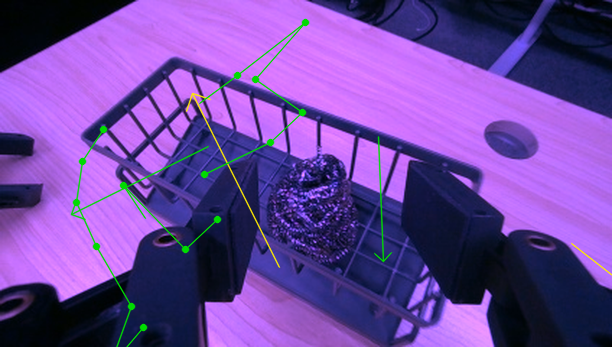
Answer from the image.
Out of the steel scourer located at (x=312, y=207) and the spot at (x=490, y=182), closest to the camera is the steel scourer located at (x=312, y=207).
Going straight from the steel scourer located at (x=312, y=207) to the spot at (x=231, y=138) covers 136mm.
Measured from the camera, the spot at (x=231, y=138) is 276mm away.
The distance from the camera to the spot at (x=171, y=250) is 64mm.
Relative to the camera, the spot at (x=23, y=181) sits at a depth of 308mm.
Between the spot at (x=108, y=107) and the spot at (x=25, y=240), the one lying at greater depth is the spot at (x=108, y=107).
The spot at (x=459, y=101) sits 340mm from the camera.
